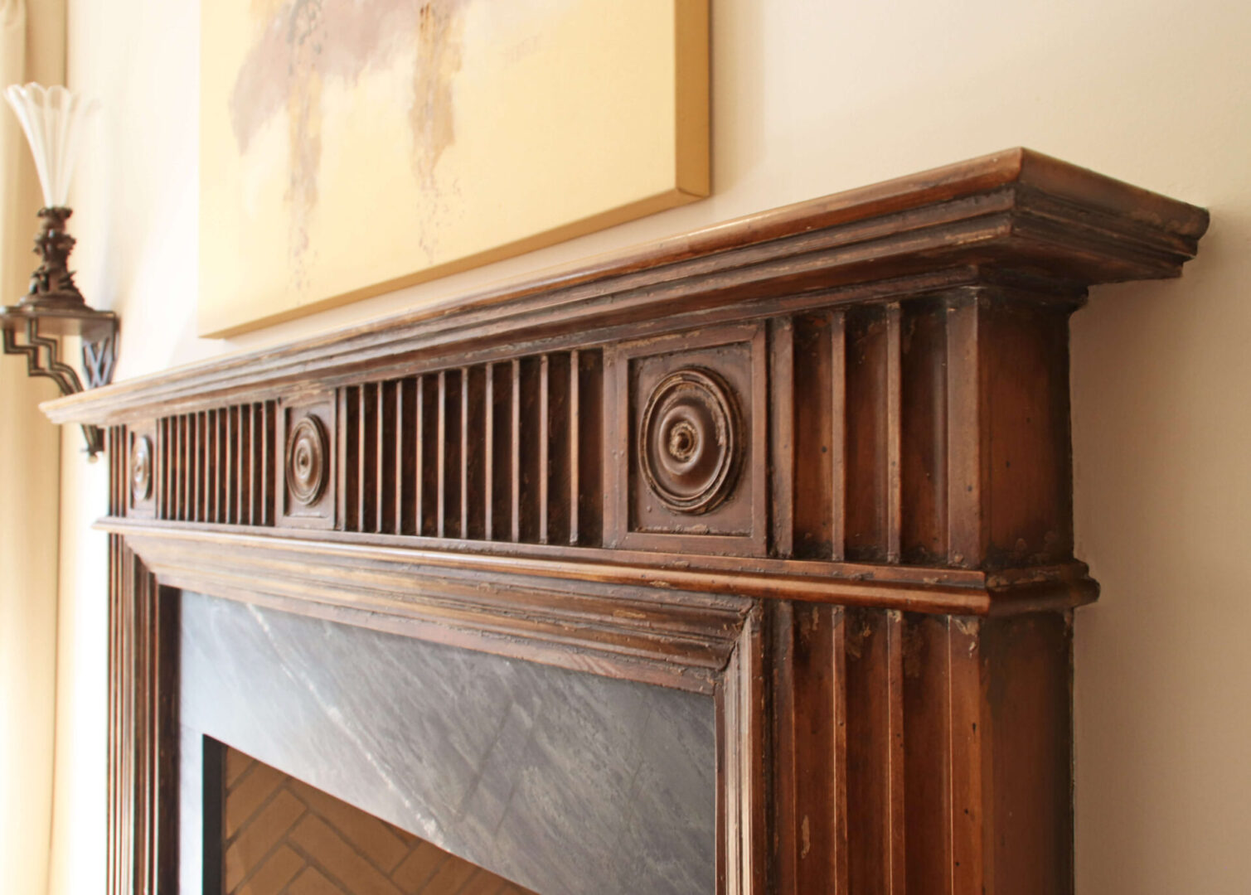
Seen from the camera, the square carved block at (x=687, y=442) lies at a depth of 1006 mm.
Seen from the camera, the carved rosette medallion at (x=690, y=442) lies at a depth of 1003 mm.
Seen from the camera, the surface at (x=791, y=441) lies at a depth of 932 mm.
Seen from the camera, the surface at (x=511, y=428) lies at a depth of 1186 mm.
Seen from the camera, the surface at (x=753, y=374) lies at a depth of 958 mm.
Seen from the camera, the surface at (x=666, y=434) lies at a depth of 1029 mm.
